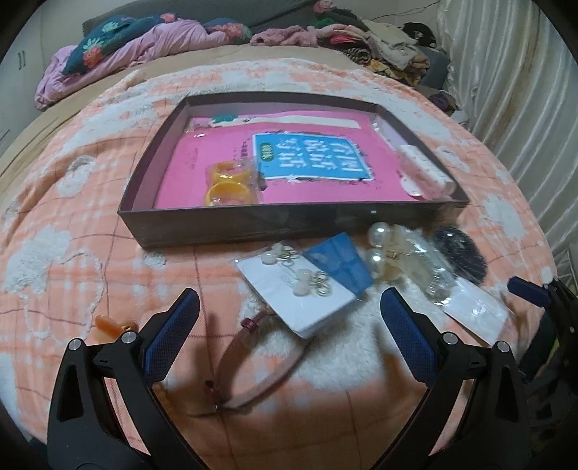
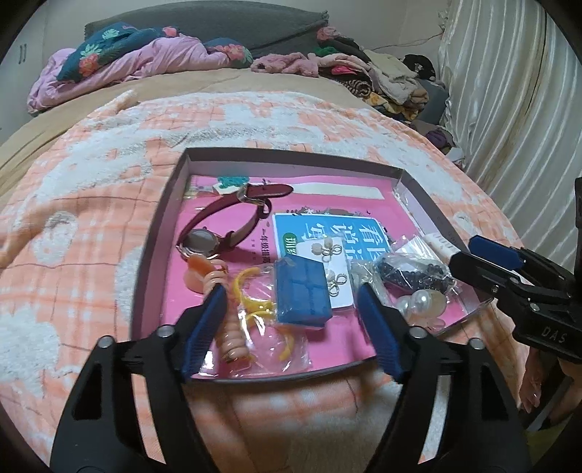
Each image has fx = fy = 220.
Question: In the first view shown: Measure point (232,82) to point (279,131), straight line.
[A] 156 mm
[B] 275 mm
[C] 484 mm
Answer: [B]

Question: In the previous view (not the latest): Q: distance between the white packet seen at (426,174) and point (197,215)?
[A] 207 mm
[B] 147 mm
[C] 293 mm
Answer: [A]

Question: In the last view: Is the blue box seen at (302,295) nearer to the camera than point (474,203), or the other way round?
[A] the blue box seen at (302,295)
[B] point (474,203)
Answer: [A]

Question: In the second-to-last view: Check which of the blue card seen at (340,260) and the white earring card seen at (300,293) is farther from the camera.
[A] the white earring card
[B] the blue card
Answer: [B]

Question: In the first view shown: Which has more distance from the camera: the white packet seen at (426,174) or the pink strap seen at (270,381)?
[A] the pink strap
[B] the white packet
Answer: [B]

